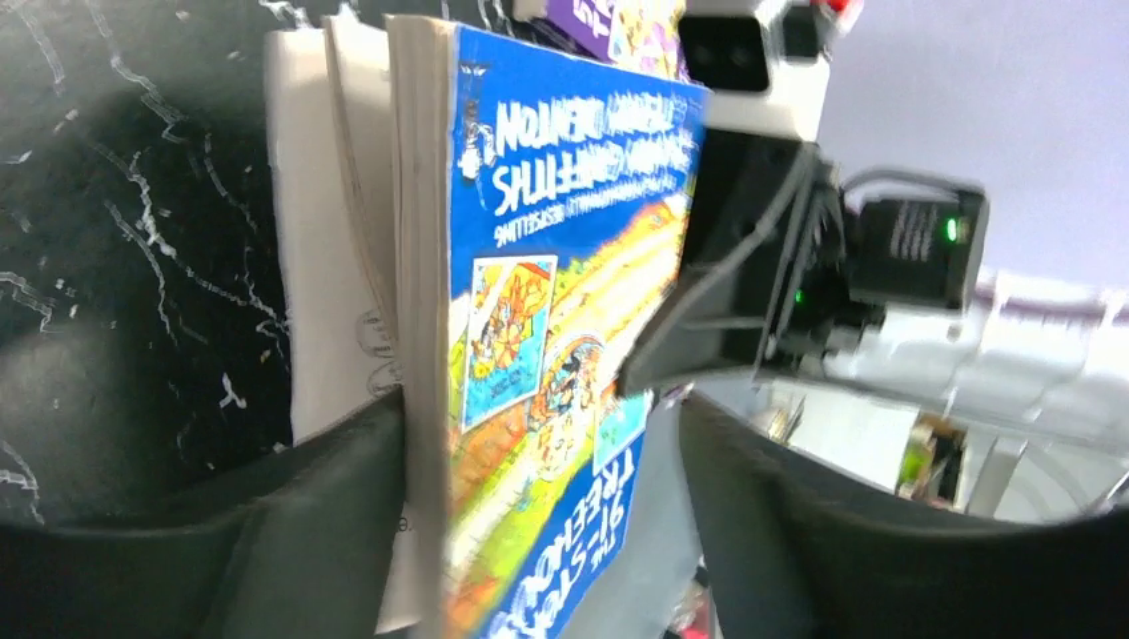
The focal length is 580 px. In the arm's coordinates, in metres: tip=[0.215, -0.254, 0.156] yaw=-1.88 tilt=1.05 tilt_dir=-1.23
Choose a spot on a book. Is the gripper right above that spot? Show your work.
Book: at (546, 143)
Spot straight below the gripper: (521, 386)
Gap right in the picture ≈ 0.004 m
Gap up in the picture ≈ 0.062 m
Picture right, in the arm's axes = (cos(yaw), sin(yaw)) = (cos(-1.88), sin(-1.88)) = (-0.304, -0.953)
Picture up, in the arm's axes = (-sin(yaw), cos(yaw)) = (0.953, -0.304)
Move = gap right * picture right + gap up * picture up = 0.004 * (-0.304, -0.953) + 0.062 * (0.953, -0.304) = (0.058, -0.023) m
New position = tip + move = (0.215, -0.254) + (0.058, -0.023) = (0.273, -0.277) m
Distance to move = sqrt(0.058^2 + (-0.023)^2) = 0.062 m
Lined up (within 0.02 m)? 0.062 >= 0.02, so no
